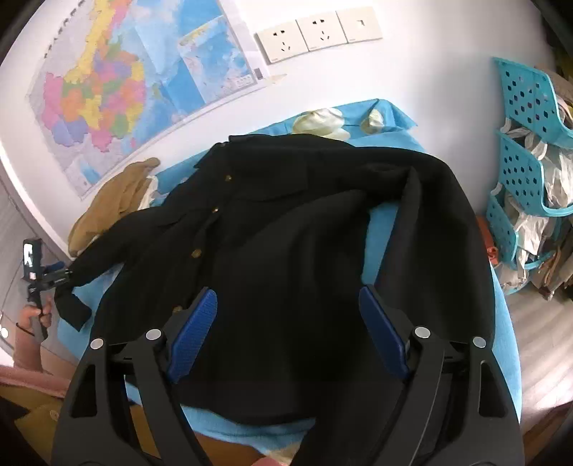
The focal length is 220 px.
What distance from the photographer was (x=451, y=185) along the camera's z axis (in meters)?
0.188

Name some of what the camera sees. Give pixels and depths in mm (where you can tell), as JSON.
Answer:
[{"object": "map", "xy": [118, 89]}, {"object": "large black button-up coat", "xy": [286, 222]}, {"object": "blue-covered table", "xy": [390, 118], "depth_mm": 451}]

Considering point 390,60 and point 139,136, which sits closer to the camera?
point 390,60

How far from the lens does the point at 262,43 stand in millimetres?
386

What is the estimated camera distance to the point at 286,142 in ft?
1.241

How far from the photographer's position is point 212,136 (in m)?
0.580

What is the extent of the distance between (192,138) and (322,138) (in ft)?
1.390

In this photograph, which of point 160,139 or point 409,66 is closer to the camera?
point 409,66

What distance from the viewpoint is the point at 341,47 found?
378 mm

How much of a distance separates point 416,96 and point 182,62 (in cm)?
62.2

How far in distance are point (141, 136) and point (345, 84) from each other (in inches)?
25.05

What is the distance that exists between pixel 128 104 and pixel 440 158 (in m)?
0.992

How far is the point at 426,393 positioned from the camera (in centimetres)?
4.0

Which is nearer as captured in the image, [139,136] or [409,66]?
[409,66]

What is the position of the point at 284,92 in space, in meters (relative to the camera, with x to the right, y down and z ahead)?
(-0.008, -0.347, 0.480)

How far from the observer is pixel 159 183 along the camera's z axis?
68.0cm

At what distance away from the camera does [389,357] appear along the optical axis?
0.067 metres

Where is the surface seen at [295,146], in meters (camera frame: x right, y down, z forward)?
(0.013, -0.145, 0.365)
